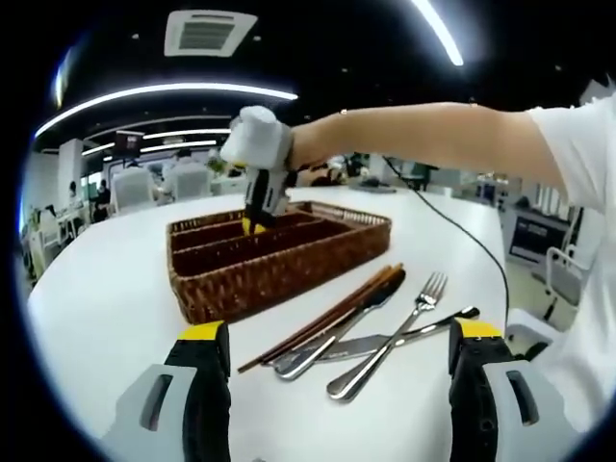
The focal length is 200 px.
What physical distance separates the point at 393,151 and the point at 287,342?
0.826 ft

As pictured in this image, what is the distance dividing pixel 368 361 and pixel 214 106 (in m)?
4.128

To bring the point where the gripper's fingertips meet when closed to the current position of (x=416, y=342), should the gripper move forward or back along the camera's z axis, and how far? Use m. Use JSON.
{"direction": "forward", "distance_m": 0.023}

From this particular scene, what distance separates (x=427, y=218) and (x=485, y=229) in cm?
21.3

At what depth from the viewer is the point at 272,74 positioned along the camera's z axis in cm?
233.9

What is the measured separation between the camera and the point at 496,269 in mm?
272

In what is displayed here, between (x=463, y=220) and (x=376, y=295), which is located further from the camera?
(x=463, y=220)

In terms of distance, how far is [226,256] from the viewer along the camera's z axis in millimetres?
235

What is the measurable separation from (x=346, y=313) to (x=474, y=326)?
4.84 inches

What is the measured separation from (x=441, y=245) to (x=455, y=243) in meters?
0.056

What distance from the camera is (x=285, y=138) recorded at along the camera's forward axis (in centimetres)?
22.5

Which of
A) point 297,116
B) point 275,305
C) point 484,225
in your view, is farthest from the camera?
point 297,116

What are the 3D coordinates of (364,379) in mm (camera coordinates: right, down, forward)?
(24, 98, 114)

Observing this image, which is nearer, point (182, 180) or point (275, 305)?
point (275, 305)

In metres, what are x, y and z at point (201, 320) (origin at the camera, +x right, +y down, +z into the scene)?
(-0.118, 0.077, 0.150)

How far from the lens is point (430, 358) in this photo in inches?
5.02

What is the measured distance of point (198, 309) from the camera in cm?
14.7

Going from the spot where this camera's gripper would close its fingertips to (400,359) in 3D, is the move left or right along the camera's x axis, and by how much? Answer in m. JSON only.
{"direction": "right", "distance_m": 0.058}

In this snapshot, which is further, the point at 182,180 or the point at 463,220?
the point at 182,180

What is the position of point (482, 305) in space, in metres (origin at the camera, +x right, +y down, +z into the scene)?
(0.184, 0.083, 0.184)

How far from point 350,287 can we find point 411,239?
0.779ft

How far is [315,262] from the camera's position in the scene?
9.18 inches

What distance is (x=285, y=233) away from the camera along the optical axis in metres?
0.295

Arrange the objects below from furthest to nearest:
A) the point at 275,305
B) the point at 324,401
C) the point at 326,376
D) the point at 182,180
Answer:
the point at 182,180
the point at 275,305
the point at 326,376
the point at 324,401

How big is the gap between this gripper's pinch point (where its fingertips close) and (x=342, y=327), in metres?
0.054

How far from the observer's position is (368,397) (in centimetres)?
10.0

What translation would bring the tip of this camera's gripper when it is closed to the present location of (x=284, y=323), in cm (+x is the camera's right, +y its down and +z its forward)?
(-3.8, 2.8, 4.4)
